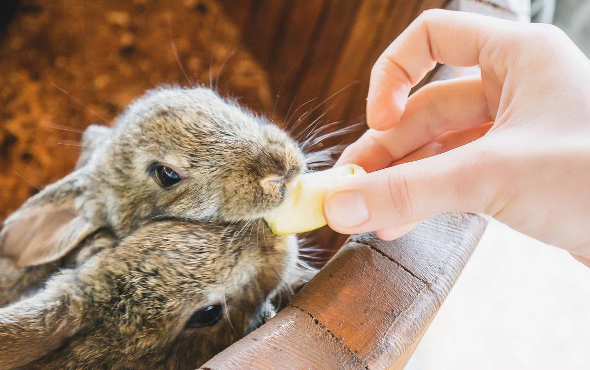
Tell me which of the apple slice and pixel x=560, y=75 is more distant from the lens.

apple slice

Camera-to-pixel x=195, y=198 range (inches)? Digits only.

8.7

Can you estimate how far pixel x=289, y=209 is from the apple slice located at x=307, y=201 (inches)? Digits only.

0.3

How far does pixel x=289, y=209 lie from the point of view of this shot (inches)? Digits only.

8.4

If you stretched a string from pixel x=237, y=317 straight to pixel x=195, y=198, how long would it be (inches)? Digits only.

1.9

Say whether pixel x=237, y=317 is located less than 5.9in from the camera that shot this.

No.

